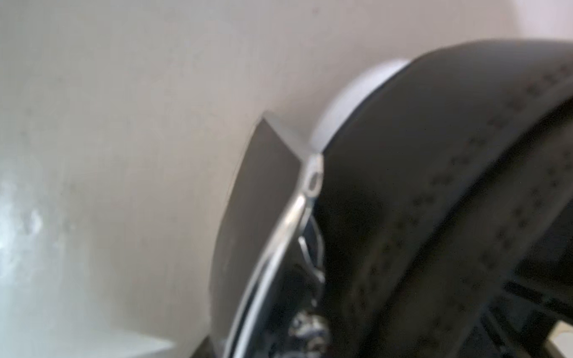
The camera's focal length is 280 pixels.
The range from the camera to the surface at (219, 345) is 2.7 in.
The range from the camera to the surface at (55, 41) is 2.0 in.
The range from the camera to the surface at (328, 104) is 3.1 in.
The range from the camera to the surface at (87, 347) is 2.9 in.
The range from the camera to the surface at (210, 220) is 3.0 in.
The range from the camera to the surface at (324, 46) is 2.8 in.
